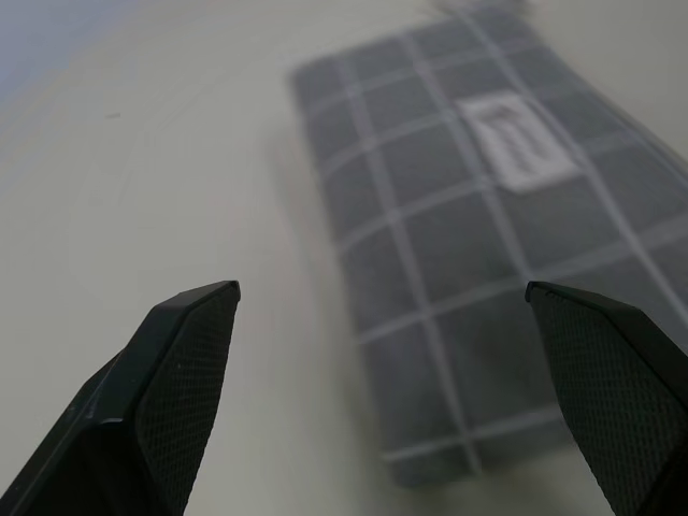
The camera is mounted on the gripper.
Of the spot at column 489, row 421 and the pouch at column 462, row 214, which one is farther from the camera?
the pouch at column 462, row 214
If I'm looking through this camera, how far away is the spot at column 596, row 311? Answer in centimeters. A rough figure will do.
approx. 8 centimeters
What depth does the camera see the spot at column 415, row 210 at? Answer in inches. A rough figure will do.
approx. 6 inches
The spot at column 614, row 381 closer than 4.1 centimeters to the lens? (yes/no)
no
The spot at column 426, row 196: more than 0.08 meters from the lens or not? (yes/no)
yes
